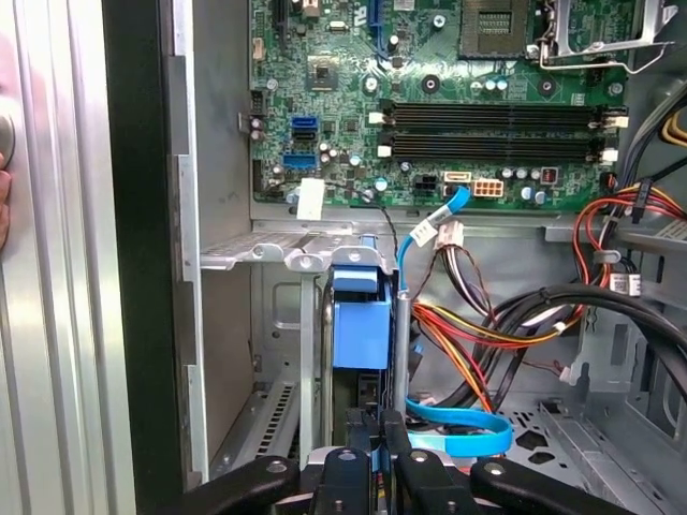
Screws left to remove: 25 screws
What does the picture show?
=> It shows the inside of an open computer case with a green circuit board, bundles of wires and a black gripper at the bottom.
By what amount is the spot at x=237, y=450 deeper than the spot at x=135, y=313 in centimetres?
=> 9
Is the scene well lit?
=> Yes, the scene is bright enough to see most parts clearly.
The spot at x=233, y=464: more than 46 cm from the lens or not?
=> No
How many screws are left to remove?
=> 25 screws
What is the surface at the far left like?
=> Silver with vertical ridges
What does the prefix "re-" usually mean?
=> It usually means "again" or "back".
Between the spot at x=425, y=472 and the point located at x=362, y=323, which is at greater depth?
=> point located at x=362, y=323
